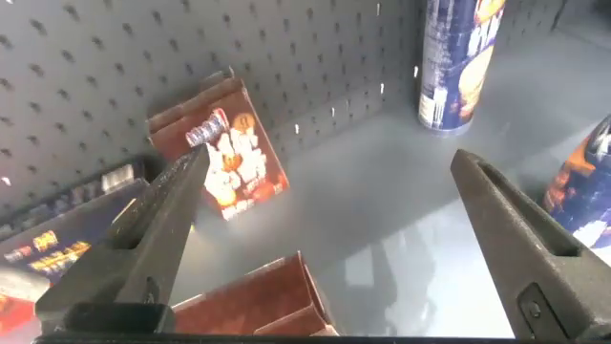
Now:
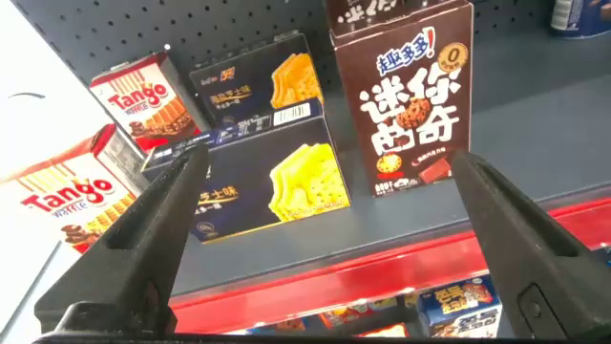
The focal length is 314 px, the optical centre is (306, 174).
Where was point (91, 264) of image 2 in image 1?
on the gripper
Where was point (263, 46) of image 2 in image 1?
[85, 201]
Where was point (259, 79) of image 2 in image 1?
[94, 233]
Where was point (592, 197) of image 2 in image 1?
out of view
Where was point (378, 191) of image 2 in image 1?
out of view
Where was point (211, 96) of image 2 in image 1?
[28, 265]
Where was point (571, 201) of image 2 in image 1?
out of view
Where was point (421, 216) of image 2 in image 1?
out of view
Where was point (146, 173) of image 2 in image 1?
out of view
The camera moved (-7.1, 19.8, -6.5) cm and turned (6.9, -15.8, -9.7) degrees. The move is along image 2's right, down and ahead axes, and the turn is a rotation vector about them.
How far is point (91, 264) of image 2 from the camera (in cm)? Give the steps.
In image 1: it moves with the camera, so can't triangulate
Depth ≈ 7.0 cm
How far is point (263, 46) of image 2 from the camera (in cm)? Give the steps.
In image 1: (85, 201)
Lens distortion: small
With the camera's turn undone = (85, 201) rotated by (-6.9, 15.8, 9.7) degrees = (190, 207)
Shift in y = 207 - 46 = 161 px
Pixels from centre = 207 - 174 = 33 px
Depth = (focal length · move down - pixels from centre · move ahead) / shift = (314 · 19.8 - 33 · (-6.5)) / 161 = (6217.2 - (-214.5)) / 161 = 6431.7 / 161 = 39.9 cm
